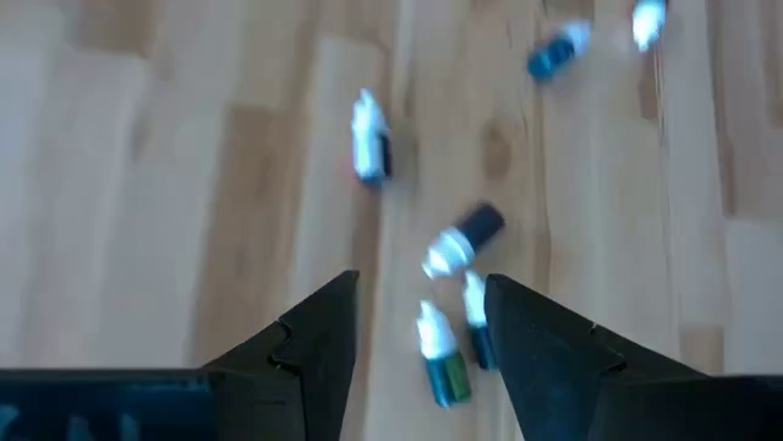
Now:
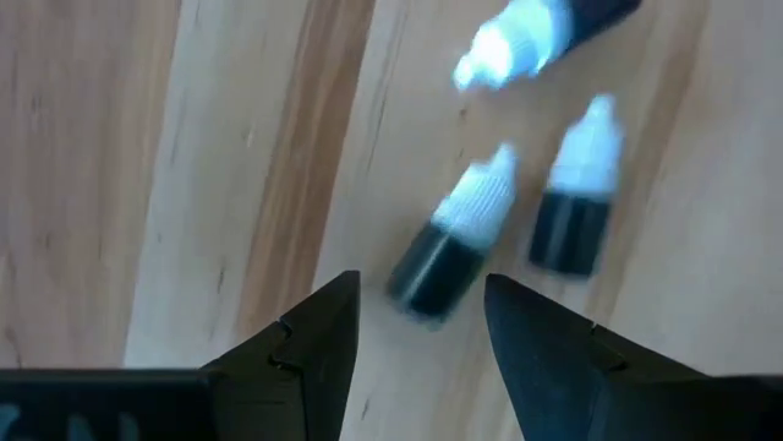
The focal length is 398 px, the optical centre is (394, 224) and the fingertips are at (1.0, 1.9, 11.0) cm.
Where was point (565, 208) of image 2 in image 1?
[483, 334]
